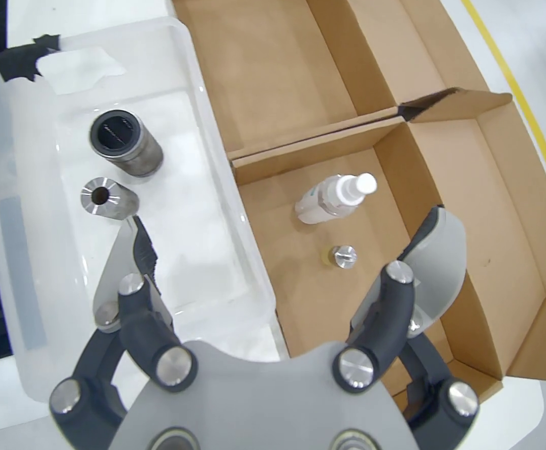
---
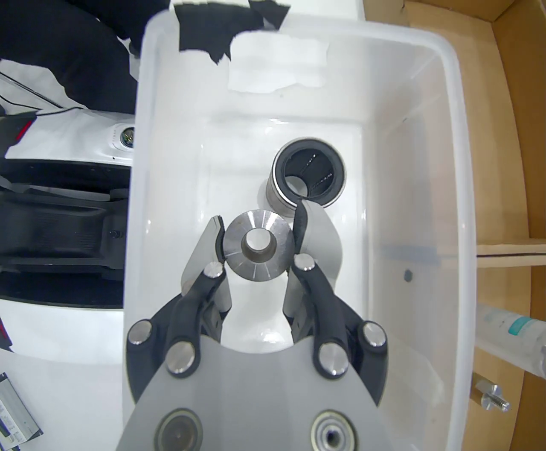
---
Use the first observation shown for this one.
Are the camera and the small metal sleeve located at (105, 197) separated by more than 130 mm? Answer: yes
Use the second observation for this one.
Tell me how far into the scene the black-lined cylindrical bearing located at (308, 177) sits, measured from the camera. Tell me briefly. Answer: 173 mm, roughly.
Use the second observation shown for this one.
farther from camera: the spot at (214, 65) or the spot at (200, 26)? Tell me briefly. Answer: The spot at (214, 65) is further away.
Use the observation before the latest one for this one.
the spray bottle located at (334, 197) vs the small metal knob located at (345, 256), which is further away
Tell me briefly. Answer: The more distant is the small metal knob.
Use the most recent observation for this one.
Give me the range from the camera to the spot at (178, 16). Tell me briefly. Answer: Roughly 108 mm.
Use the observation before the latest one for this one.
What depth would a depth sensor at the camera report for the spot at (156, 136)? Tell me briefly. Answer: 291 mm or so.
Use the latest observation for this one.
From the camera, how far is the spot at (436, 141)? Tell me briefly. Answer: 128 mm or so.
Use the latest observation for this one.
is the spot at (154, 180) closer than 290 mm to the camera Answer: yes
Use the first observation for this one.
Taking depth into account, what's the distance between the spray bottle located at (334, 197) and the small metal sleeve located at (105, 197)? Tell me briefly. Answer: ~224 mm
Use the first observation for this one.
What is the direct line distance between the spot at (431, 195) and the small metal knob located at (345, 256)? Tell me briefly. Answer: It comes to 128 mm.
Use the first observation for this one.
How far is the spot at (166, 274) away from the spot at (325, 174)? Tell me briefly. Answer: About 227 mm apart.
